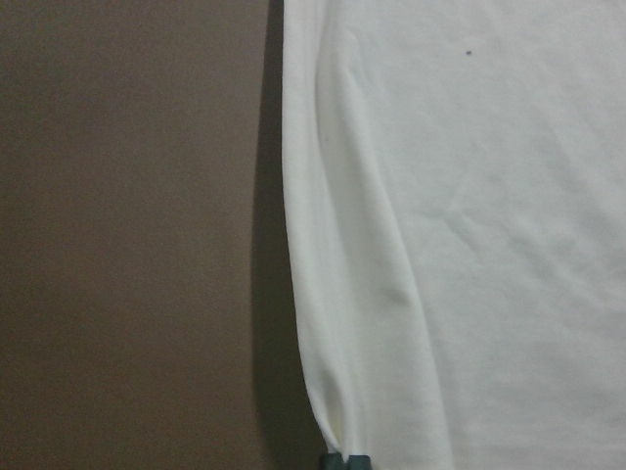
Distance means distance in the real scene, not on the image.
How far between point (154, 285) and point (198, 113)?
0.070 meters

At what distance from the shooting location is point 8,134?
0.167m

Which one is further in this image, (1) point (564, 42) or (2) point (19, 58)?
(1) point (564, 42)

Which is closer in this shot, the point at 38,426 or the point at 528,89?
the point at 38,426

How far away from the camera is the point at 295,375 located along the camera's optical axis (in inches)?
6.90

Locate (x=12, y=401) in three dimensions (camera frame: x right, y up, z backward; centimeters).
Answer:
(-10.4, -5.6, -15.6)

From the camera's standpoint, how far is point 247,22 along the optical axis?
0.190 meters

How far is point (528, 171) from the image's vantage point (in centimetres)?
20.7

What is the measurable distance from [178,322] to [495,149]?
0.506 ft

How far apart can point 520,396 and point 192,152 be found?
0.554 ft

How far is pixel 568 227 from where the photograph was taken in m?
0.207

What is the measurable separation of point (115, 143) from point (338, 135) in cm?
8.8

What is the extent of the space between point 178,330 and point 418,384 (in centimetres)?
9.1

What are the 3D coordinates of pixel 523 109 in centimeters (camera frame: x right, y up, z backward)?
(9.7, 5.9, -21.0)

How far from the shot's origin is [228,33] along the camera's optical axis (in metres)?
0.188

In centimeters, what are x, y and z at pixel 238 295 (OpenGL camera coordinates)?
(-2.9, -2.2, -17.5)

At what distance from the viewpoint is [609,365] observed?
20.2 cm

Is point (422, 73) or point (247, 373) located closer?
point (247, 373)

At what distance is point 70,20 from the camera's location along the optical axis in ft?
0.579

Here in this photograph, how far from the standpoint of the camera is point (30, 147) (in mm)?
168

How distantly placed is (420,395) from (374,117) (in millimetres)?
114
